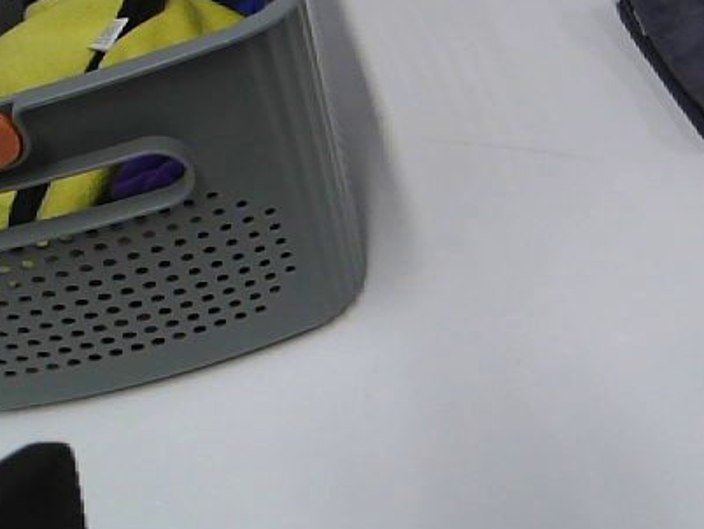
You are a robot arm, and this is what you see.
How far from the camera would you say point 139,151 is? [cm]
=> Roughly 32.3 centimetres
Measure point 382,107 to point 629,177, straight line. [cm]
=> Roughly 16.7 centimetres
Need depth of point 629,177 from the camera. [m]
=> Roughly 0.483 metres
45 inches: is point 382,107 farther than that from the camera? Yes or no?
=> No
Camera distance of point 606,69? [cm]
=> Roughly 54.9 centimetres
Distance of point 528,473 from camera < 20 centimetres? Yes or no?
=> No
